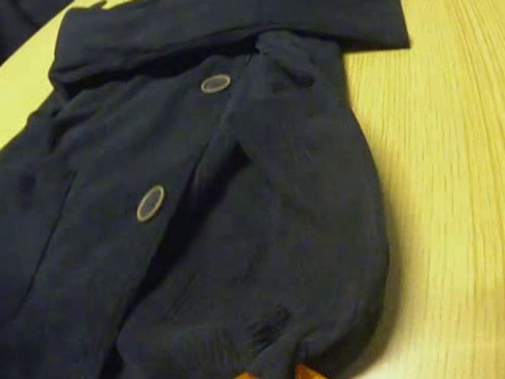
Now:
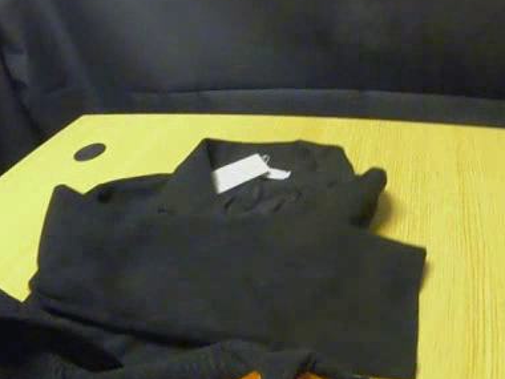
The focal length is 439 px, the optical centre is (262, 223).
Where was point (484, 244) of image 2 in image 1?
out of view
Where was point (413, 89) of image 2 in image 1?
out of view
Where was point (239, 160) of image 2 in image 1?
out of view
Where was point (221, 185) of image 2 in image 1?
out of view
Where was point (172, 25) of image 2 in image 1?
out of view
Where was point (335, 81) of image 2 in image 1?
out of view
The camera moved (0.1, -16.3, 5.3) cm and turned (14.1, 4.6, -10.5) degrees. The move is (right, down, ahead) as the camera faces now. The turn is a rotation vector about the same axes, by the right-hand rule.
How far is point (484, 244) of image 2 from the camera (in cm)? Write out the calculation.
Match in image 1: out of view, so can't triangulate
Depth ≈ 33.2 cm
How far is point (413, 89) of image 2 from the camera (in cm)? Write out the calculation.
Match in image 1: out of view, so can't triangulate
Depth ≈ 72.2 cm
